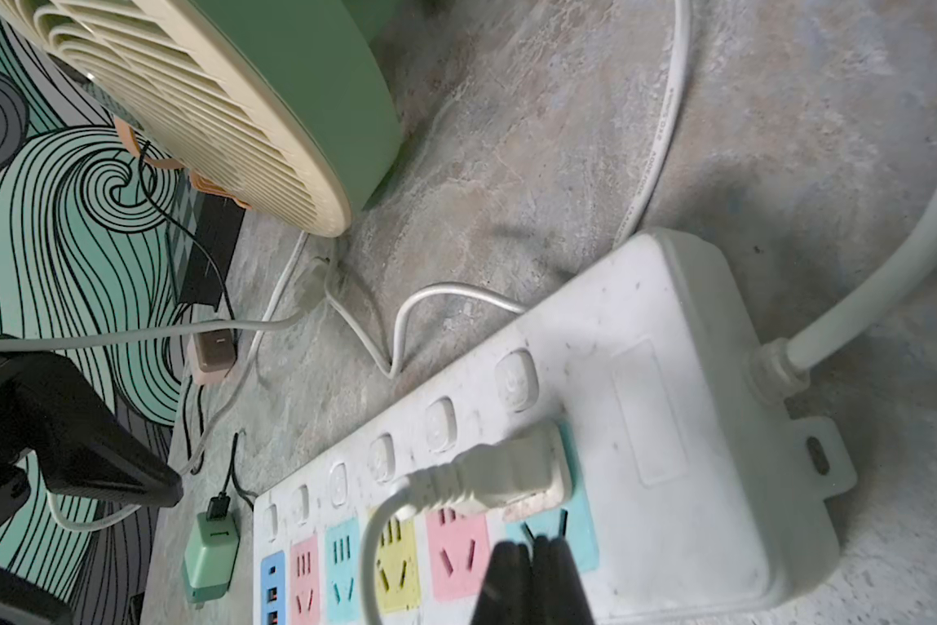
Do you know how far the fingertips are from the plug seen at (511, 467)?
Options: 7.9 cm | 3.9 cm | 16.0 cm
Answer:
3.9 cm
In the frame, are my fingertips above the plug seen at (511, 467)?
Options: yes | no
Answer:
no
